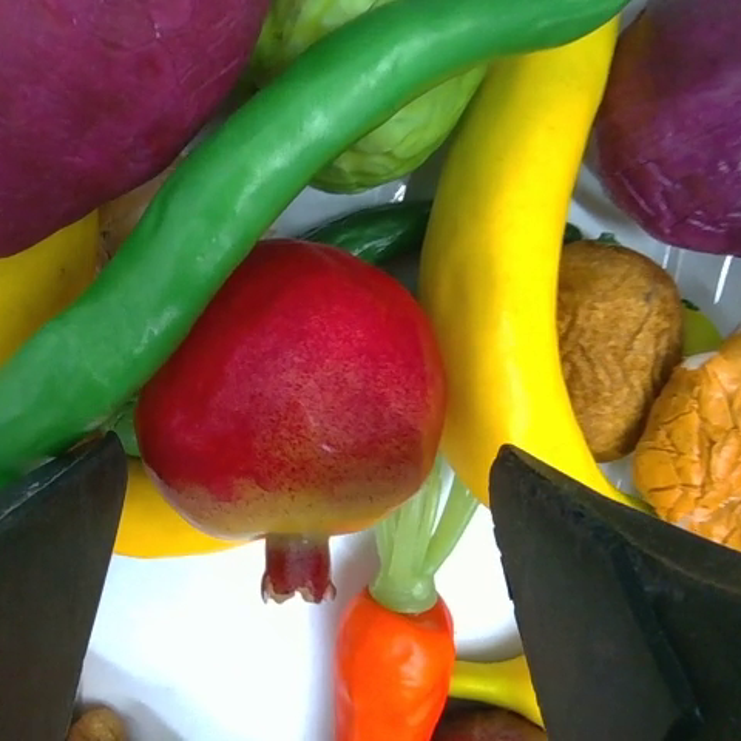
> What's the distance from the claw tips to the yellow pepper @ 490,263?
65 mm.
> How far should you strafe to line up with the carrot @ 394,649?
Right by 28 mm.
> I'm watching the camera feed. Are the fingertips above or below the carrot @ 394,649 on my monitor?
Above.
